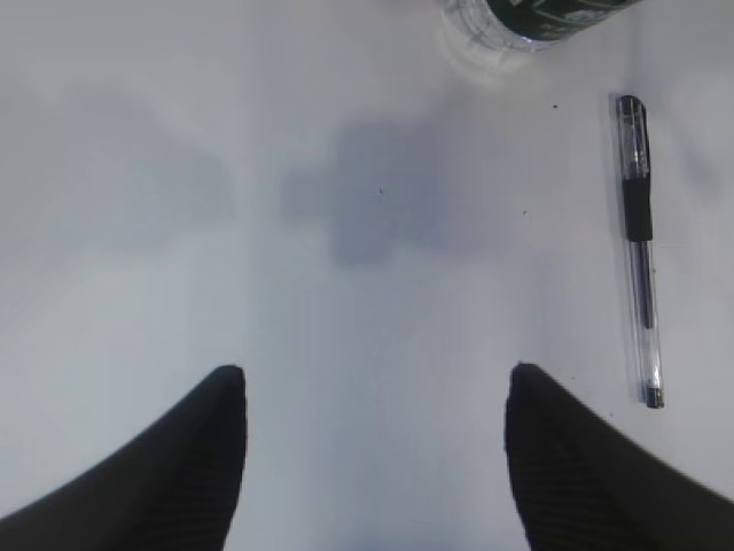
Report the depth value at the pen @ [639, 241]. In millimetres, please. Return JSON.

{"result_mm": 274}

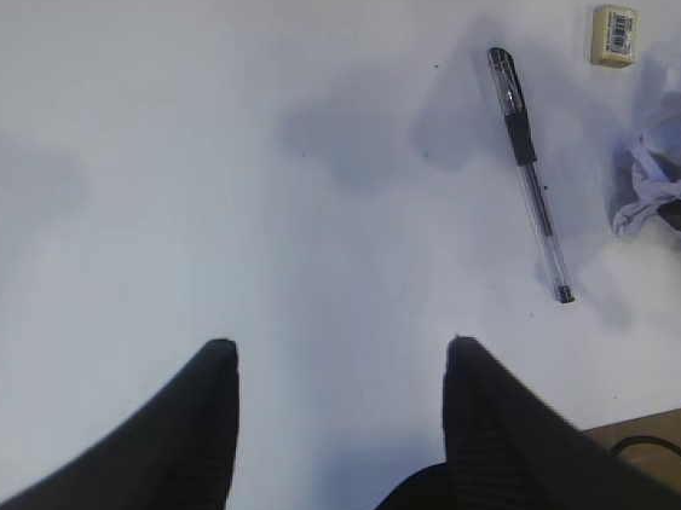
Report the depth value at the waste paper @ [670, 160]. In millimetres, please. Return JSON.

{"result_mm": 338}

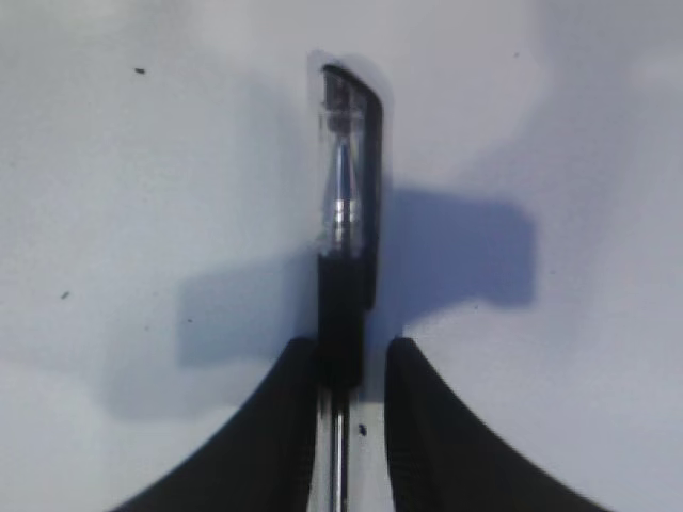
Report the depth value at the spot at [564, 142]. In millimetres, please. Return JSON.

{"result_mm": 116}

